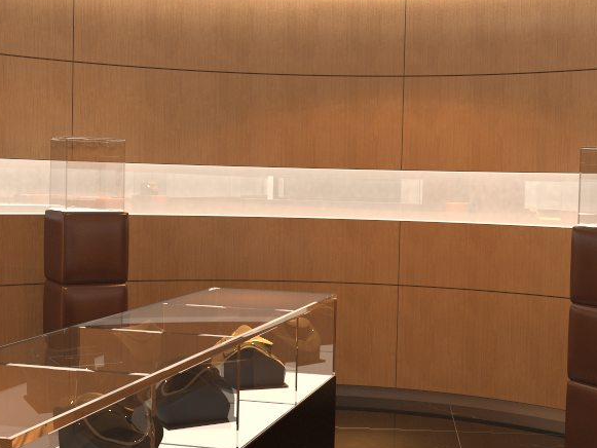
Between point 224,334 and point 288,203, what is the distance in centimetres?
443

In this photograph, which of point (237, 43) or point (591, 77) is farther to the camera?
point (237, 43)

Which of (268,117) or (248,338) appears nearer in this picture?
(248,338)

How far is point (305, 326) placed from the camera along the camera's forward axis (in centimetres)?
369

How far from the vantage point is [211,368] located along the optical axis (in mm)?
2725

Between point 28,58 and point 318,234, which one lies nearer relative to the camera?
point 28,58

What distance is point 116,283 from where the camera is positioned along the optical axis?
6.36m

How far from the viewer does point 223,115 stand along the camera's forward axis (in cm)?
733

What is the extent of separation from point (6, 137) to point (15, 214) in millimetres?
562

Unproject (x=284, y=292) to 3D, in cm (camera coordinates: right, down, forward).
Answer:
(-6, 31, 419)

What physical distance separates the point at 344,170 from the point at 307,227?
1.82ft

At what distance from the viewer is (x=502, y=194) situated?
6.88 meters

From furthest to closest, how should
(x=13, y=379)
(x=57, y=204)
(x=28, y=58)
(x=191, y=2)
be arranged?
(x=191, y=2)
(x=28, y=58)
(x=57, y=204)
(x=13, y=379)

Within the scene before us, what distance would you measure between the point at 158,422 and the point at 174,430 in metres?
0.10

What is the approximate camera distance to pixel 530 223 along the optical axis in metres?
6.75

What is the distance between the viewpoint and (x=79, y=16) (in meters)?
6.98

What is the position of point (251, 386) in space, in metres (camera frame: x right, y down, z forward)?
(-0.16, 0.55, 3.08)

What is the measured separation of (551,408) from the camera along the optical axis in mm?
6735

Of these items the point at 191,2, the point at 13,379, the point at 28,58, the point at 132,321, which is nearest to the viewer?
the point at 13,379

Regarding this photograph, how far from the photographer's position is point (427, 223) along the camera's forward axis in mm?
7157

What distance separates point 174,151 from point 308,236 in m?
1.26

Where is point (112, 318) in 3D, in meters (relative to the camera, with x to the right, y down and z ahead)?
(-0.66, 0.34, 3.32)

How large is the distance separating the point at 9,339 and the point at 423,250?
125 inches
